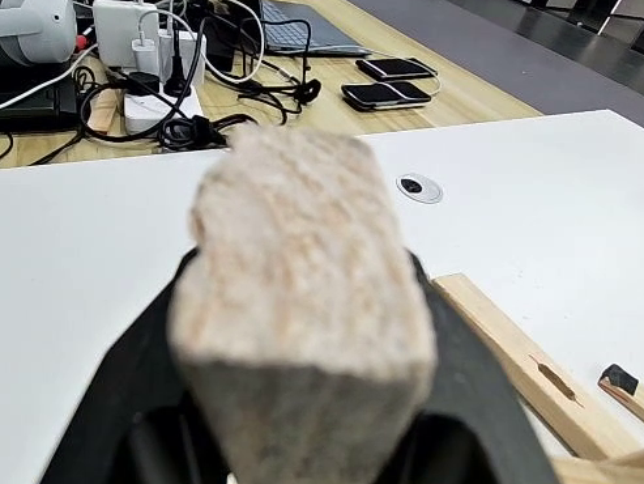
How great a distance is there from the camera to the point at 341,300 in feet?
0.18

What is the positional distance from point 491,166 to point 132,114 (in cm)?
48.7

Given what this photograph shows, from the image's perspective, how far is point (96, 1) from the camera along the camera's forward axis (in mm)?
472

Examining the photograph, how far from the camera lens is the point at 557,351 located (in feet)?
1.18

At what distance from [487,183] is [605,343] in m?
0.24

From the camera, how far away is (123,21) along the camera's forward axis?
0.48 meters

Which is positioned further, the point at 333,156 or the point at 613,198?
the point at 613,198

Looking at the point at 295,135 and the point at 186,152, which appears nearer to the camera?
the point at 295,135

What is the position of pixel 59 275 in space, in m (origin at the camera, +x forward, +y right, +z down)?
(0.297, -0.202, 0.026)

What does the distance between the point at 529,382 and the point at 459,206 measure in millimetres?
237

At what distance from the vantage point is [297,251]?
0.195 feet

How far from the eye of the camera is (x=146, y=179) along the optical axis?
1.302 feet

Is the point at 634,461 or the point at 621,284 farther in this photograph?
the point at 621,284

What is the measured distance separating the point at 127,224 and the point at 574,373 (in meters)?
0.41

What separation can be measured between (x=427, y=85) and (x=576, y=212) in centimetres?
39.8

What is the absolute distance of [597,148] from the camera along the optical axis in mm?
721

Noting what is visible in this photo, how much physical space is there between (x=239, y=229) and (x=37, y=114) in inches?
19.01

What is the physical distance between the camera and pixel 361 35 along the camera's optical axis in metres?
0.96

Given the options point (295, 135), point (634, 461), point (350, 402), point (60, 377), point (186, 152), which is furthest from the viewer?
point (186, 152)

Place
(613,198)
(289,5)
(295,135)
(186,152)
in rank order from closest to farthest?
(295,135) → (186,152) → (613,198) → (289,5)

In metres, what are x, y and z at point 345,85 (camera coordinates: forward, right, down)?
(0.679, 0.040, -0.272)

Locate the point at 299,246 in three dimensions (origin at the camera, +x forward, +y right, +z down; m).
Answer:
(0.060, -0.003, 0.001)

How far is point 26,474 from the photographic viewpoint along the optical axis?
0.21 metres
